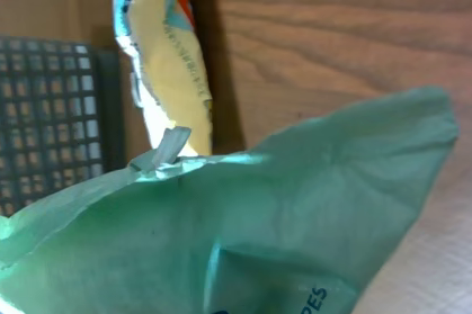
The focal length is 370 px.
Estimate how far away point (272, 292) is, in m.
0.067
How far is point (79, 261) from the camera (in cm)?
6.5
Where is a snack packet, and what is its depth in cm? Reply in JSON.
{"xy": [157, 38], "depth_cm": 28.6}
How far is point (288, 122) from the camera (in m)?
0.229
